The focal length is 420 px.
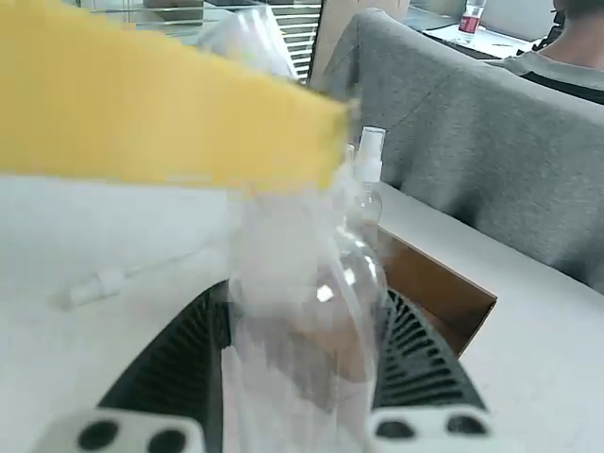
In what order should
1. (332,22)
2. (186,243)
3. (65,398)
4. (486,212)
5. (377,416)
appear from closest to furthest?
(377,416) → (65,398) → (186,243) → (486,212) → (332,22)

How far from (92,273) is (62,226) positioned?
0.229 feet

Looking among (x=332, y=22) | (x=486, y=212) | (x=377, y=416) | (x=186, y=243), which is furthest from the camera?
(x=332, y=22)

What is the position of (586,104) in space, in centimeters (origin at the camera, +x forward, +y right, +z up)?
(44.0, 28.6, 12.7)

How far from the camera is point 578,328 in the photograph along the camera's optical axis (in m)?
0.448

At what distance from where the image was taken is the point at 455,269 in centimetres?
49.3

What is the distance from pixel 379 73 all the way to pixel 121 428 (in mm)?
572

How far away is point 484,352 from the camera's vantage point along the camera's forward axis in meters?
0.392

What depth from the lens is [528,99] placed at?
18.25 inches

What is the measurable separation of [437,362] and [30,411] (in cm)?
27.9

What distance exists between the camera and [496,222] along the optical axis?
552 millimetres

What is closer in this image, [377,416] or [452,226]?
[377,416]

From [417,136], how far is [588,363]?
32.6 cm

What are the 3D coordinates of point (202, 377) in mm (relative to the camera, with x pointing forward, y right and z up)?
(93, -23, -33)

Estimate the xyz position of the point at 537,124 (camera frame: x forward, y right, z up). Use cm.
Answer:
(46.8, 24.9, 11.2)

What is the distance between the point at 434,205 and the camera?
1.949ft

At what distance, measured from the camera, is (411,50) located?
0.529 meters

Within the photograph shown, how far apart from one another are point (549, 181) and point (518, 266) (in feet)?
0.349

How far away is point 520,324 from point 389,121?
0.313 m

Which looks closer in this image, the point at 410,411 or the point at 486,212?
the point at 410,411

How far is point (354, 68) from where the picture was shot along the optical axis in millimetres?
598

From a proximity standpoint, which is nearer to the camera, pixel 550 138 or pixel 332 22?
pixel 550 138

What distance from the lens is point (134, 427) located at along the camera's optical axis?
0.073 metres
